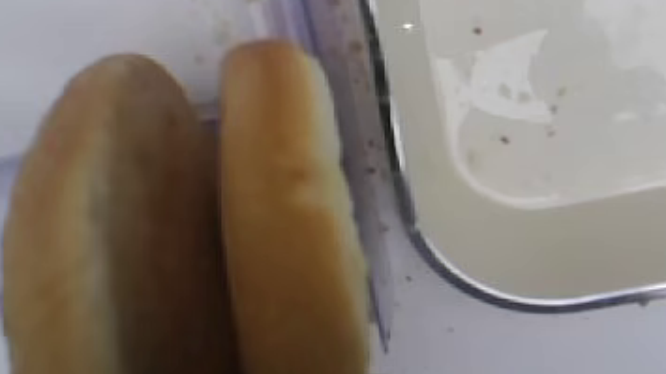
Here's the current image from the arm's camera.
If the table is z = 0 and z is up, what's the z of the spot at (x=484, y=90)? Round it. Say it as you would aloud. Zero centimetres
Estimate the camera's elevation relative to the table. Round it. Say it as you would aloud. Eighteen centimetres
